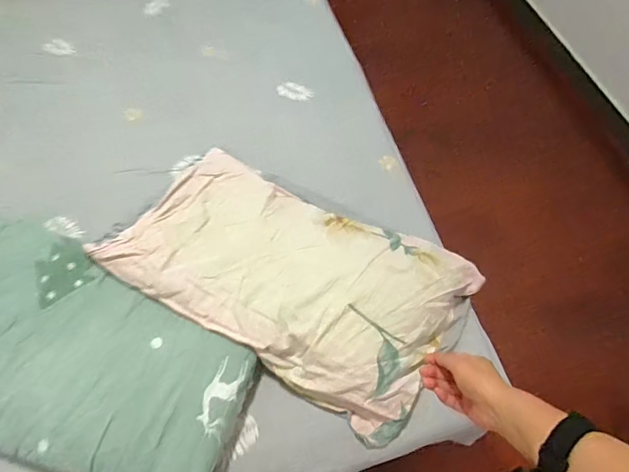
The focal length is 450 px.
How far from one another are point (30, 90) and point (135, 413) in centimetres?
92.0

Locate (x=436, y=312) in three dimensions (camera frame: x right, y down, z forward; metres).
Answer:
(0.210, 0.131, 0.774)

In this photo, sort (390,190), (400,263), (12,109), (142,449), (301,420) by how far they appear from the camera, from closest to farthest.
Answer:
(142,449) < (400,263) < (301,420) < (390,190) < (12,109)

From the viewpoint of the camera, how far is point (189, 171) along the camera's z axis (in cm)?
95.3

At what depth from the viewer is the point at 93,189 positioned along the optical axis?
1.115 meters

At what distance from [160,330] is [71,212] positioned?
0.524 metres

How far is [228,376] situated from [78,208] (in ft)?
2.136

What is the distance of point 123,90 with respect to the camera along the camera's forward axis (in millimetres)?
1202

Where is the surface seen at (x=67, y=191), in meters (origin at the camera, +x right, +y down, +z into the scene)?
(-0.604, -0.110, 1.105)

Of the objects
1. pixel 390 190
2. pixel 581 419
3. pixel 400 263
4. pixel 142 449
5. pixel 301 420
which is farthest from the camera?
pixel 390 190

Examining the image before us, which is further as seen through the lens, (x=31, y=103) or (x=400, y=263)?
(x=31, y=103)

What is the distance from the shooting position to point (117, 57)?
4.022 feet

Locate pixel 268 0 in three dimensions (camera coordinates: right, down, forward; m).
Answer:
(-0.137, -0.694, 1.327)

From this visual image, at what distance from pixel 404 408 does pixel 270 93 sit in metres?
0.836

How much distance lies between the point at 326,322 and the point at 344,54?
76.9cm

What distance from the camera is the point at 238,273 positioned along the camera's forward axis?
2.541ft

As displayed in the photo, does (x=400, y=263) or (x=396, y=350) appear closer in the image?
(x=396, y=350)

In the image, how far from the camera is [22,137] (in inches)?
44.26

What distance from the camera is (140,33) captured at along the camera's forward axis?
1.250 m

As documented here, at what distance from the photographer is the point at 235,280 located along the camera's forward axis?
76.1 cm

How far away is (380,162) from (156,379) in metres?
0.650

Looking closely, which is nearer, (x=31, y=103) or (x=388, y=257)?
(x=388, y=257)

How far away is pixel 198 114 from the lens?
1.193 meters
